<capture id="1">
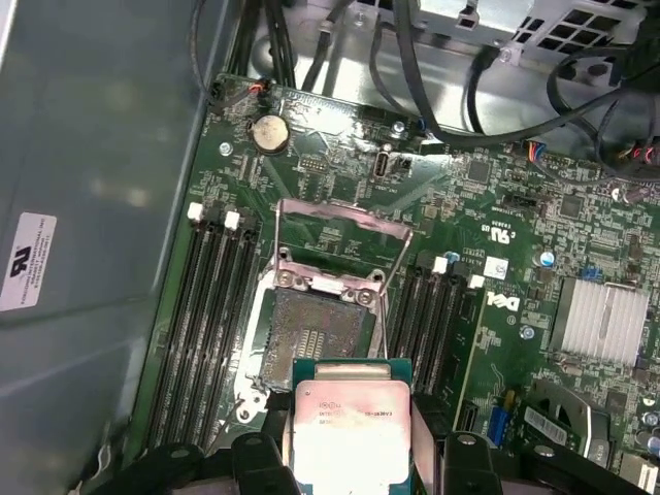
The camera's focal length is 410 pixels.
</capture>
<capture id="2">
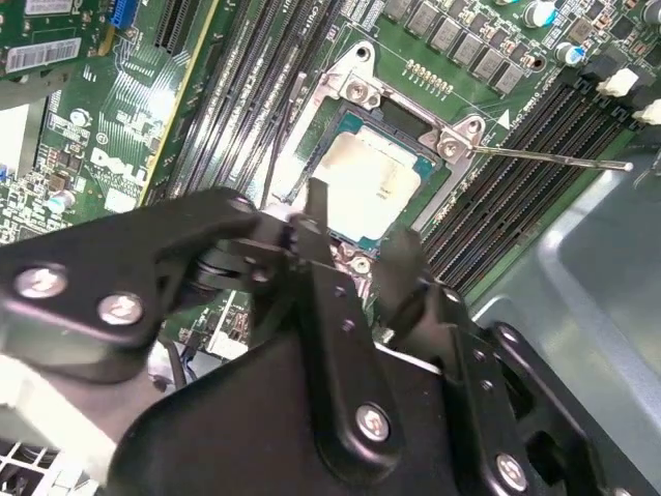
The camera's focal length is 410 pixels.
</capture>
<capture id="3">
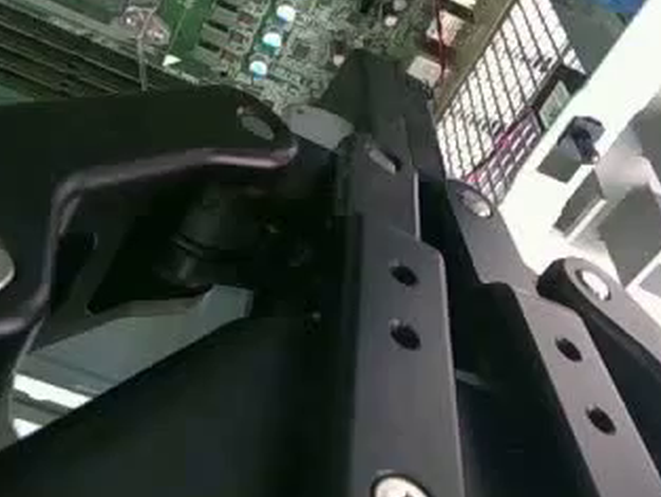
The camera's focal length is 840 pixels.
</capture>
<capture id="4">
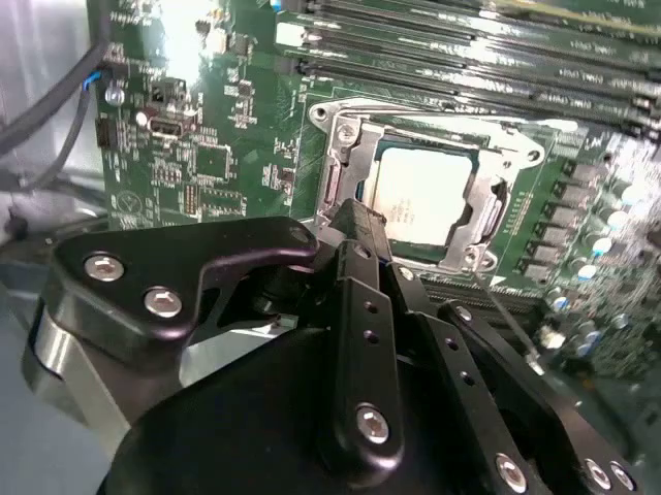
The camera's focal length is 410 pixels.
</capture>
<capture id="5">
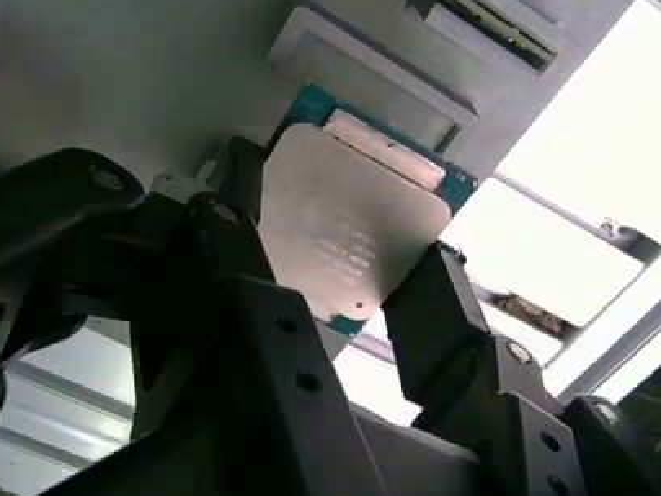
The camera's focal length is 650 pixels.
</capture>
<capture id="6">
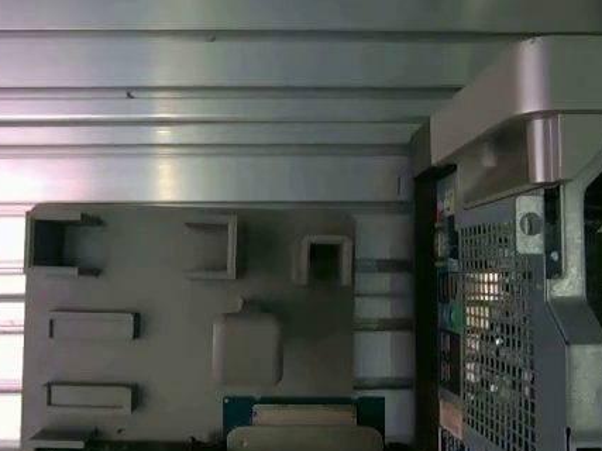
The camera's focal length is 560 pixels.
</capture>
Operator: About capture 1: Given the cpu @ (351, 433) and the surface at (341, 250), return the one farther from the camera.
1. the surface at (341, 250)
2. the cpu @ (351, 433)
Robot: 1
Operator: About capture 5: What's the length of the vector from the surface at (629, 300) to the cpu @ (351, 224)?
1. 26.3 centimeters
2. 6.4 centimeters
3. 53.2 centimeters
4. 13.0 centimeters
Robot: 4
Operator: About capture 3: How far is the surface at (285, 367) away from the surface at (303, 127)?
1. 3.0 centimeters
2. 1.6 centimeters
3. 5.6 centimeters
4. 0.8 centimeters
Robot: 3
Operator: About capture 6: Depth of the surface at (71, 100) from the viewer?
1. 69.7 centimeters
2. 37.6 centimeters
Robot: 2
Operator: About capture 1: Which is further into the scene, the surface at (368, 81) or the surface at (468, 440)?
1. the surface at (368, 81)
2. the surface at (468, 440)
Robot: 1
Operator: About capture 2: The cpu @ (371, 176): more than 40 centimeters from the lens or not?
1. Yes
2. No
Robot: 2
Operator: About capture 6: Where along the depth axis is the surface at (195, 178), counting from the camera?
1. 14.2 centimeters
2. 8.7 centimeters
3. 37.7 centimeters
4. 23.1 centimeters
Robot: 3
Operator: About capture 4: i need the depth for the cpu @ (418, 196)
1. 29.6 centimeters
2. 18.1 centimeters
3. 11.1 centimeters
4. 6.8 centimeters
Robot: 2
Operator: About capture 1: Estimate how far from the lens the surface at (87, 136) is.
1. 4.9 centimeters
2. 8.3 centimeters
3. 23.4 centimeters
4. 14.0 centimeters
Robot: 4
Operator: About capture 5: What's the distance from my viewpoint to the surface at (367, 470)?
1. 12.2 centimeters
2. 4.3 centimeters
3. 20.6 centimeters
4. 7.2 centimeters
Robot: 4
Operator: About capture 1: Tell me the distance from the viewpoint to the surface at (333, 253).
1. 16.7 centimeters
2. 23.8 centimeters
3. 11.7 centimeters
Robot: 2
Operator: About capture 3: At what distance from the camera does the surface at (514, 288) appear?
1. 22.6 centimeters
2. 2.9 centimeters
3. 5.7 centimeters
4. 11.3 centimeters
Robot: 4
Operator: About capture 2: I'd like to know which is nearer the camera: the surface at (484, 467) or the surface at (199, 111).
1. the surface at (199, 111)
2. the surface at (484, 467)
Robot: 2
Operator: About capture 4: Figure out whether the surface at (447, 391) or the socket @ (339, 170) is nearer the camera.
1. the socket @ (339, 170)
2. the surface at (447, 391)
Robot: 2
